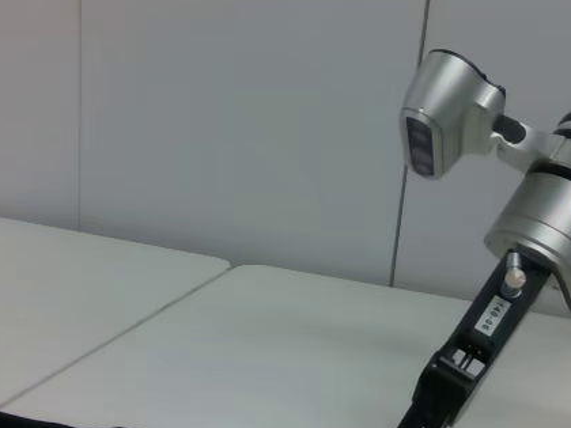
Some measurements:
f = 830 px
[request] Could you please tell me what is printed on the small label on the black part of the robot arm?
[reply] It appears to read 140-06.
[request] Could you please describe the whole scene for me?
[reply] A silver and black robotic device reaches in from the right, with a camera-like unit mounted near its top. Below it are plain white surfaces with a seam between them, and behind is a pale grey wall divided by vertical lines. No loose objects are clearly visible on the white surfaces.
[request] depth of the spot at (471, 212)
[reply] It's 0.859 m away.
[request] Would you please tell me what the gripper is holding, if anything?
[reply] Nothing that can be seen.
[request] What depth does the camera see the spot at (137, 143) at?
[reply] The depth is 0.949 m.
